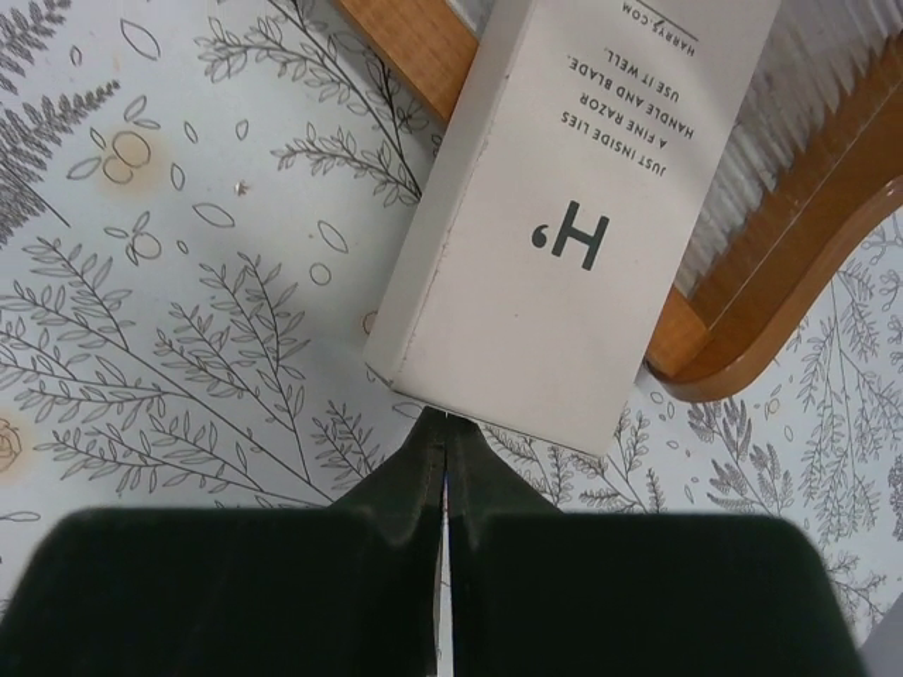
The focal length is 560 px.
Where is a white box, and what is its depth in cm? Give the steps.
Location: (597, 109)
Edges: (445, 141), (689, 234)
Size in the image = sqrt((689 - 445)^2 + (234 - 141)^2) = 261 px
Real size: about 6.4 cm
Distance from the camera = focal length * real size / size in the image = 560 * 6.4 / 261 = 13.7 cm
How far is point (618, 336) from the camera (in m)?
0.136
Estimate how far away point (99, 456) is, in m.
0.146
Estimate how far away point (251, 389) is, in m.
0.157
